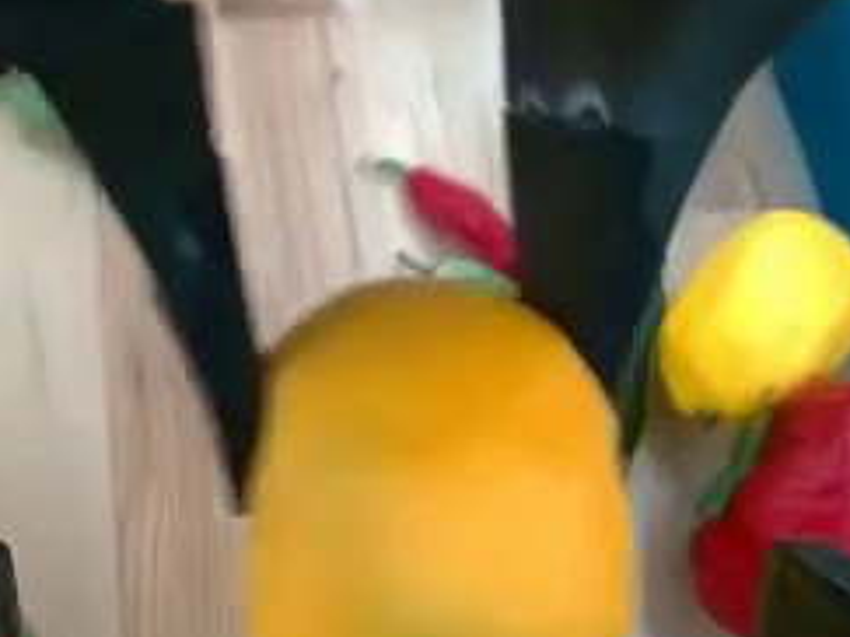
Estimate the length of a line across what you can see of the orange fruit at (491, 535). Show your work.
True size ≈ 4.8 cm
Edge pixels: (250, 535), (631, 535)
Apparent size = 631 − 250 = 381 px
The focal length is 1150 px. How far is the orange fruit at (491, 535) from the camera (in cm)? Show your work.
Distance = focal length × true size ÷ apparent size = 1150 × 4.8 ÷ 381 = 14.5 cm
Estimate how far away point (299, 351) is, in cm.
15.9
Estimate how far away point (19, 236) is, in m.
0.34
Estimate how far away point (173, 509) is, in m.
0.31
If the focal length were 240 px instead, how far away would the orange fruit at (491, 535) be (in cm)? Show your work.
Distance = focal length × true size ÷ apparent size = 240 × 4.8 ÷ 381 = 3.0 cm
